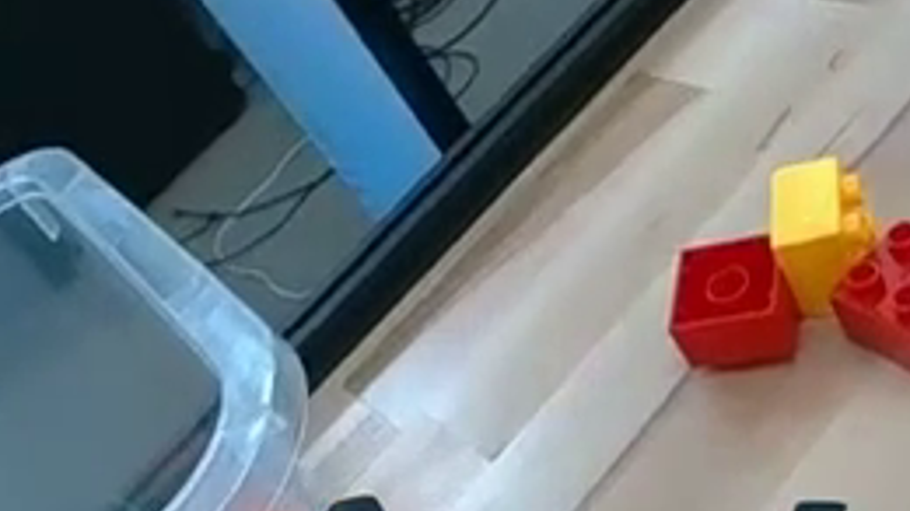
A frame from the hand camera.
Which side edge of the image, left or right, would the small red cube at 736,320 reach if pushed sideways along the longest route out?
Left
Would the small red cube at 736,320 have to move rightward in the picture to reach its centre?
No
